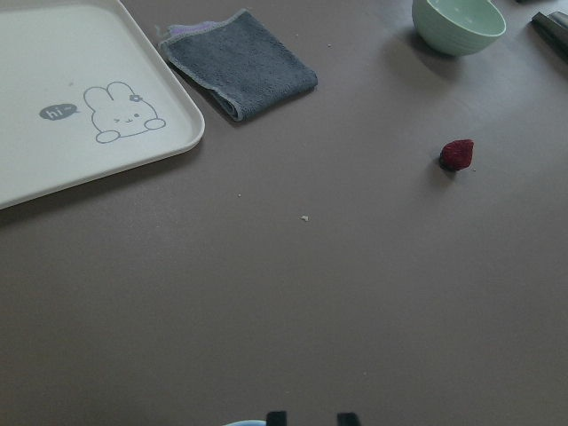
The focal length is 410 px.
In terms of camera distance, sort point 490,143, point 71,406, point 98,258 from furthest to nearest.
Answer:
1. point 490,143
2. point 98,258
3. point 71,406

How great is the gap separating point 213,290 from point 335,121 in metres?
0.23

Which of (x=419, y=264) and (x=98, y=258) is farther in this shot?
(x=419, y=264)

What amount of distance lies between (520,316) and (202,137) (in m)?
0.32

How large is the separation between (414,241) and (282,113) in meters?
0.18

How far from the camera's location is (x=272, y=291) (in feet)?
1.01

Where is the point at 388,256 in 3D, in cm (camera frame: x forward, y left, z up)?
(35.7, -9.0, -3.6)

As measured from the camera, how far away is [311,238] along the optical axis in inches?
13.53

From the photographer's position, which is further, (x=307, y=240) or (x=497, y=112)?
(x=497, y=112)

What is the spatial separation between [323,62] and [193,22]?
152mm

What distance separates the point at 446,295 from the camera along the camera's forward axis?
35.4 centimetres

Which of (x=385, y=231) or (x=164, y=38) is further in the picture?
(x=164, y=38)

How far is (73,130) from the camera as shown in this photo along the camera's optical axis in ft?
1.08

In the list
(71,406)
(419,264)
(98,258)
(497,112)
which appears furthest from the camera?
(497,112)

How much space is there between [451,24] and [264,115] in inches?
11.37

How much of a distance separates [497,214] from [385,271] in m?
0.17

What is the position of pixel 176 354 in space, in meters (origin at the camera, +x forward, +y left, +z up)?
(0.264, 0.069, -0.089)

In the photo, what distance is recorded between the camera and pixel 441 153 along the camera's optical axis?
1.457ft

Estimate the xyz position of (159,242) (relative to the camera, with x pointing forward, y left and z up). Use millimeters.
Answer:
(302, 91, -20)

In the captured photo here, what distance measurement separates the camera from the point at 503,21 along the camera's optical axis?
563 mm

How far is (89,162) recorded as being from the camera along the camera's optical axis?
0.32m

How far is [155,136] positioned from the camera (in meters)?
0.35

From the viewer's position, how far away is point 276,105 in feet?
1.38
